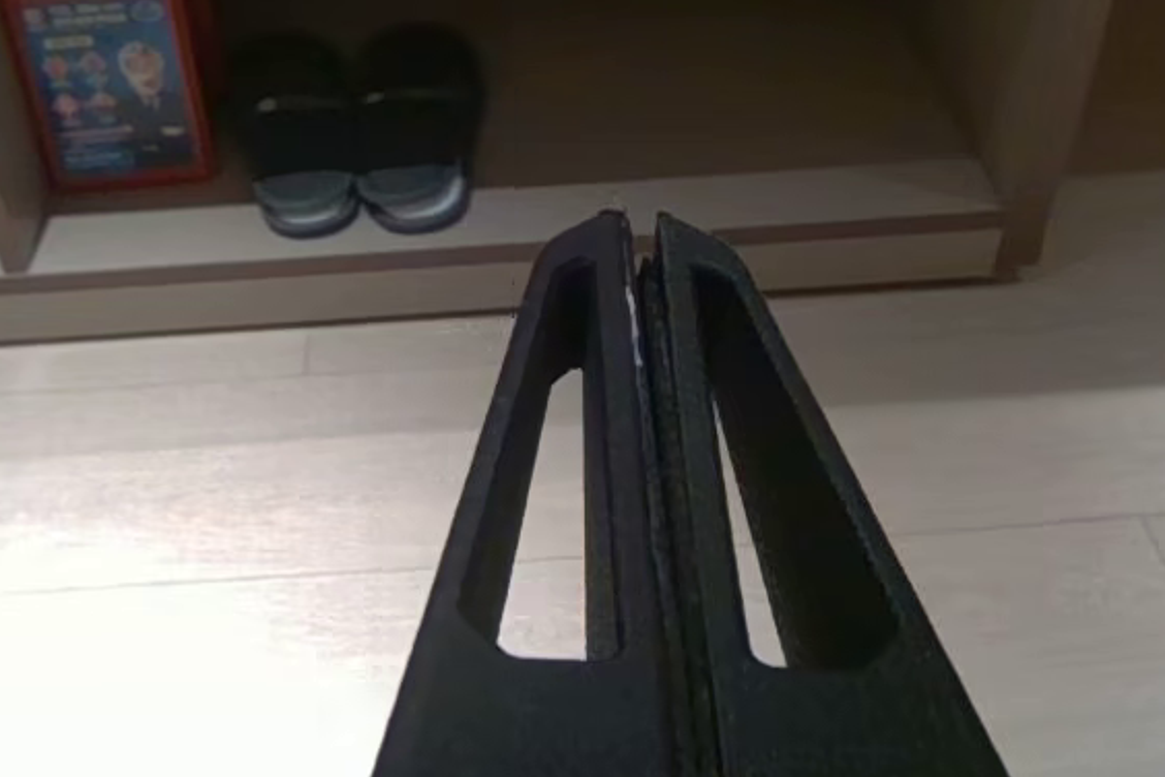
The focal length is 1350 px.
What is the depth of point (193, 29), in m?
1.081
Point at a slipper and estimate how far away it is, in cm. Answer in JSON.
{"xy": [290, 91], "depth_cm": 115.9}
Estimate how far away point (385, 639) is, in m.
0.876
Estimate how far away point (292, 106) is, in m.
1.144
